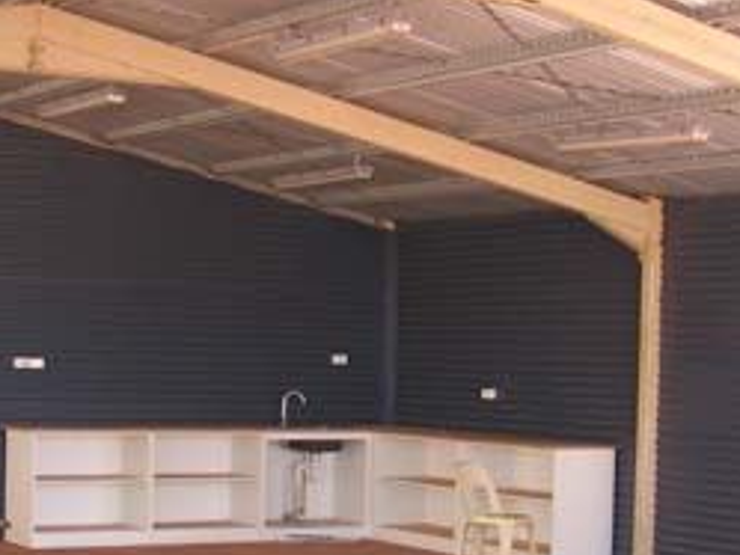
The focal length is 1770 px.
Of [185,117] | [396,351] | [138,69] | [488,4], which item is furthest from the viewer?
[396,351]

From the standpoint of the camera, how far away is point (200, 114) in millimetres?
13334

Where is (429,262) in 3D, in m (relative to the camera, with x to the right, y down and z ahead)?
(0.53, -0.13, 15.89)

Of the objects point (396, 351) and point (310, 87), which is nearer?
point (310, 87)

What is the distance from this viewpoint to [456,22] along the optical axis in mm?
10126

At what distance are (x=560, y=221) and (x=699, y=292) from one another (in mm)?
1685

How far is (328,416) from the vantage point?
630 inches

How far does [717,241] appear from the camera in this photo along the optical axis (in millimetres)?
13007

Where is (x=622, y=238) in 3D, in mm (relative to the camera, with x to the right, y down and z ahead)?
(1894, -288, 13537)

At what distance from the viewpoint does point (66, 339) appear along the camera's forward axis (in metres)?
14.7

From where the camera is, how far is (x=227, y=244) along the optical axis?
15.5m

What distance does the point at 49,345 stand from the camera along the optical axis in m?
14.6

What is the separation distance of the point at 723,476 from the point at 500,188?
2.73m

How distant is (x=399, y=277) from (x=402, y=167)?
2.29m

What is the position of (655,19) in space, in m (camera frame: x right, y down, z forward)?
(1.45, -1.32, 9.24)

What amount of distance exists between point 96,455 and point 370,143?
3.78 metres

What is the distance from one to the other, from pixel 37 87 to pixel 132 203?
1.99 metres

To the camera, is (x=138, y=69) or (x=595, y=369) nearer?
(x=138, y=69)

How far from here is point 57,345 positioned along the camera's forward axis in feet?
48.0

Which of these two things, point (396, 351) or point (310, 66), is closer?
point (310, 66)

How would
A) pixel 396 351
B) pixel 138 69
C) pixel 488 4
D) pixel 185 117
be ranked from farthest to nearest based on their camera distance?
pixel 396 351 > pixel 185 117 > pixel 138 69 > pixel 488 4

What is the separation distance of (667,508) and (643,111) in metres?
3.45

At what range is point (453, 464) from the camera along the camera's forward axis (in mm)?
14688
